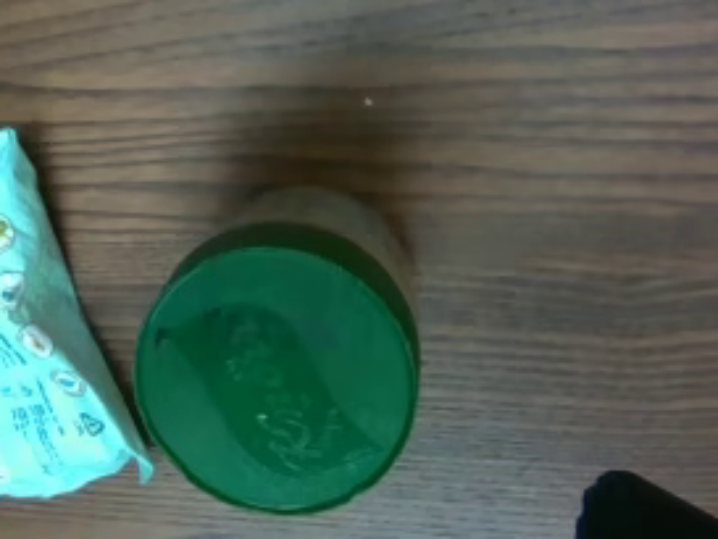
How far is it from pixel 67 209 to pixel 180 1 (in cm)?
7.9

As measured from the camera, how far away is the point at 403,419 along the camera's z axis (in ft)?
0.651

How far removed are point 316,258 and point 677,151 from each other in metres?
0.127

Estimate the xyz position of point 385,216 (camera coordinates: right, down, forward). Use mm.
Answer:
(7, -16, 271)

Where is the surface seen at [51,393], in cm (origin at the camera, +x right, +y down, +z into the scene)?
(-10.0, 4.1, 26.9)

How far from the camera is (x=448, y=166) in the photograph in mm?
266

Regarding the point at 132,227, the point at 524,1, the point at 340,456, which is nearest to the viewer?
the point at 340,456

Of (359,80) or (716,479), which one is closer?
(359,80)

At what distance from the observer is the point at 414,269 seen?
0.275 meters

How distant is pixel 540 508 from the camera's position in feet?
0.962

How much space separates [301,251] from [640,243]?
0.123m

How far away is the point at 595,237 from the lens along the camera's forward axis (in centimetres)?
27.1

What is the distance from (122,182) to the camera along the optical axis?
27.1 cm

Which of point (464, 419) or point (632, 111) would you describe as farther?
point (464, 419)

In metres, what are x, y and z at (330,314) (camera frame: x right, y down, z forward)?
(-0.007, 0.010, 0.193)

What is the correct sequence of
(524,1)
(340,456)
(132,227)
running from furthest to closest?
(132,227), (524,1), (340,456)

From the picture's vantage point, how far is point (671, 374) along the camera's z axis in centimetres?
28.0

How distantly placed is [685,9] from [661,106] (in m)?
0.027

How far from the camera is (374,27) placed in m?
0.257

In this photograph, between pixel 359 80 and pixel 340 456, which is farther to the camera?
pixel 359 80

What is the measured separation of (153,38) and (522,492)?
7.29 inches

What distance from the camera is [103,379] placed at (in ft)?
0.903

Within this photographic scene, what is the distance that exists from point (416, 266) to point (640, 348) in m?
0.068
